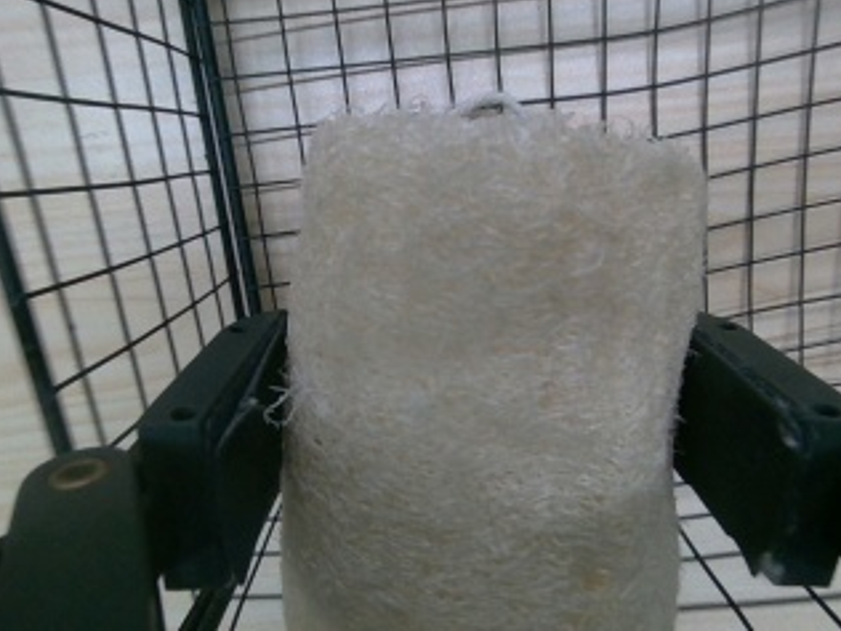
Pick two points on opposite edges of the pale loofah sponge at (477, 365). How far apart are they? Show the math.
Real span: about 5.4 cm
Endpoints: (292, 360), (680, 371)
Span in pixels = sqrt((680 - 292)^2 + (371 - 360)^2) = 388 px
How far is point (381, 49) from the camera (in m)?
0.142
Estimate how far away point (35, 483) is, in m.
0.061
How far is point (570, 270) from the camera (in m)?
0.071
